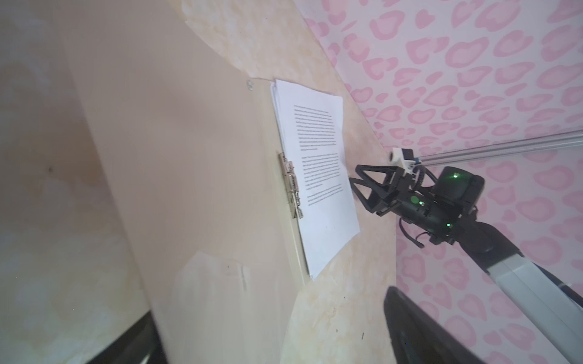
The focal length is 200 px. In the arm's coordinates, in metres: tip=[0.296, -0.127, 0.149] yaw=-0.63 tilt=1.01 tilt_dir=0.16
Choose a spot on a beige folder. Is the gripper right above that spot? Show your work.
Beige folder: pixel (181, 118)
Where the gripper would land: (164, 261)
Offset right in the picture ≈ 0.003 m
Offset up in the picture ≈ 0.132 m
Picture right, in the arm's axes = (cos(yaw), sin(yaw)) = (cos(-0.63), sin(-0.63)) = (0.808, -0.589)
Picture up, in the arm's axes = (-sin(yaw), cos(yaw)) = (0.589, 0.808)
Move = offset right * picture right + offset up * picture up = 0.003 * (0.808, -0.589) + 0.132 * (0.589, 0.808) = (0.080, 0.105) m
Goal = tip + move = (0.296, -0.127) + (0.080, 0.105) = (0.376, -0.022) m
Length of the move = sqrt(0.080^2 + 0.105^2) = 0.132 m
Lined up (within 0.02 m)? 0.132 >= 0.02, so no
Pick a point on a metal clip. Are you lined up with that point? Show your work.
Metal clip: pixel (286, 164)
Where the gripper would land: (164, 261)
Offset right in the picture ≈ 0.164 m
Offset up in the picture ≈ 0.116 m
Picture right, in the arm's axes = (cos(yaw), sin(yaw)) = (cos(-0.63), sin(-0.63)) = (0.808, -0.589)
Picture up, in the arm's axes = (-sin(yaw), cos(yaw)) = (0.589, 0.808)
Move = offset right * picture right + offset up * picture up = 0.164 * (0.808, -0.589) + 0.116 * (0.589, 0.808) = (0.201, -0.003) m
Goal = tip + move = (0.296, -0.127) + (0.201, -0.003) = (0.497, -0.130) m
Length of the move = sqrt(0.201^2 + (-0.003)^2) = 0.201 m
Lined up (within 0.02 m)? 0.201 >= 0.02, so no
